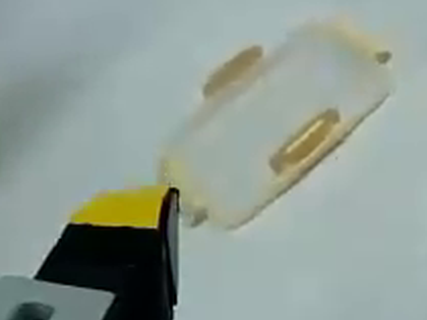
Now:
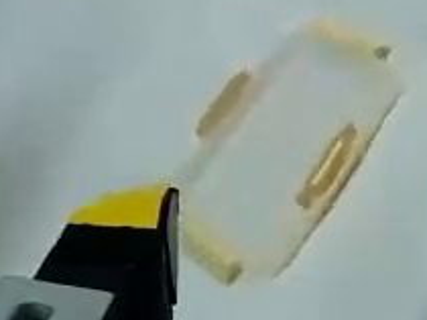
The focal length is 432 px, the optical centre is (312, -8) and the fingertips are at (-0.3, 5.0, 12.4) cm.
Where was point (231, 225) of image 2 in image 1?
[208, 175]
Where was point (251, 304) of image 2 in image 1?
[213, 252]
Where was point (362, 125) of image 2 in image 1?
[347, 113]
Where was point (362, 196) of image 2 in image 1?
[335, 174]
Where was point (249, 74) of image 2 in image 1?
[261, 50]
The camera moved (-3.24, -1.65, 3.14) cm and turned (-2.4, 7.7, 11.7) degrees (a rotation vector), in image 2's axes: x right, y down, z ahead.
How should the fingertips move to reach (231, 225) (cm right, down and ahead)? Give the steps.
Same point in image 1: (208, 175)
Lens distortion: too large to triangulate
Depth ≈ 26.4 cm
Right of the camera ≈ -5.6 cm
Down from the camera ≈ 16.1 cm
Offset = (right, down, depth) - fingertips = (-5.6, 16.1, 26.4) - (-0.3, 5.0, 12.4) = (-5.3, 11.1, 14.0) cm
Would the fingertips close on that exact spot? no
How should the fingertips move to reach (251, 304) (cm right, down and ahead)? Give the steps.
Same point in image 1: (213, 252)
Lens distortion: too large to triangulate
Depth ≈ 22.1 cm
Right of the camera ≈ -3.9 cm
Down from the camera ≈ 19.9 cm
Offset = (right, down, depth) - fingertips = (-3.9, 19.9, 22.1) - (-0.3, 5.0, 12.4) = (-3.6, 14.9, 9.7) cm
Would the fingertips close on that exact spot? no
